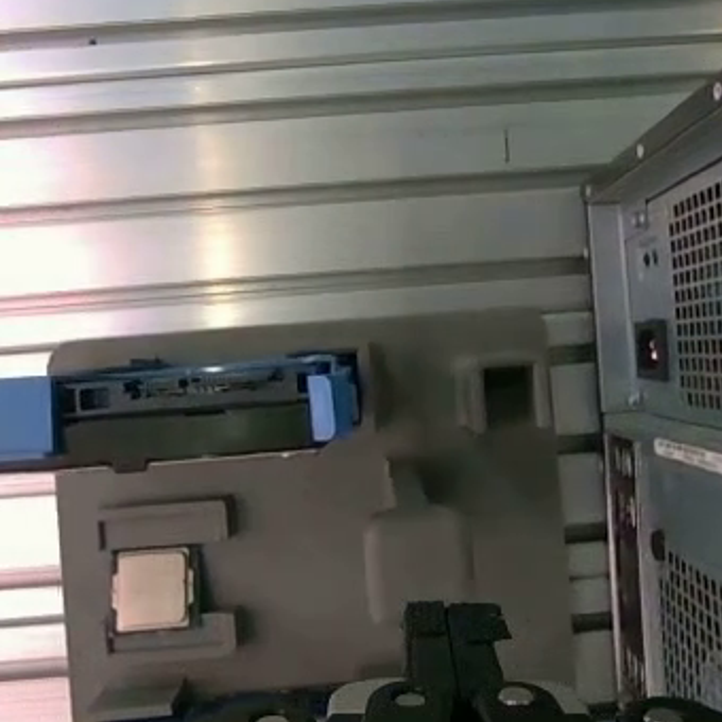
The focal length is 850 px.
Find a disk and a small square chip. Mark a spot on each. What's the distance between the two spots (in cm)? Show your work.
Disk: at (145, 415), depth ~ 21.8 cm
Small square chip: at (153, 593), depth ~ 35.2 cm
Gap across the image ~ 9.7 cm
Depth gap = 35.2 - 21.8 = 13.4 cm
Distance = sqrt(gap across the image**2 + depth gap**2) = sqrt(9.7**2 + 13.4**2) = 16.5 cm
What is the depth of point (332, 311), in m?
0.376
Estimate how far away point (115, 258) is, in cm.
37.5
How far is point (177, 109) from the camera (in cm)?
37.9
